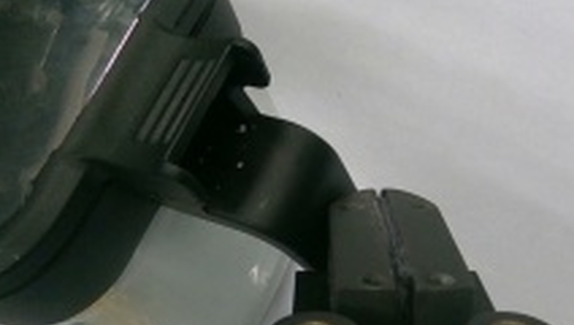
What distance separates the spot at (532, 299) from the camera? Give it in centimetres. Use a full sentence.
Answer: Along the camera's viewing axis, the spot at (532, 299) is 13.8 centimetres out.
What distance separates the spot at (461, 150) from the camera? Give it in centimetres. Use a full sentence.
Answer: Along the camera's viewing axis, the spot at (461, 150) is 16.5 centimetres out.
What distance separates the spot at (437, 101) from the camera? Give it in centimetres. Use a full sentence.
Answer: Along the camera's viewing axis, the spot at (437, 101) is 17.5 centimetres out.
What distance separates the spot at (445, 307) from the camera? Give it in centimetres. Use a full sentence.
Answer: Along the camera's viewing axis, the spot at (445, 307) is 7.3 centimetres out.
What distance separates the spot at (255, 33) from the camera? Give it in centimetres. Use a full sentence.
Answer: Along the camera's viewing axis, the spot at (255, 33) is 21.2 centimetres out.
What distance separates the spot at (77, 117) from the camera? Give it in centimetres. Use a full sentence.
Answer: Along the camera's viewing axis, the spot at (77, 117) is 9.4 centimetres out.
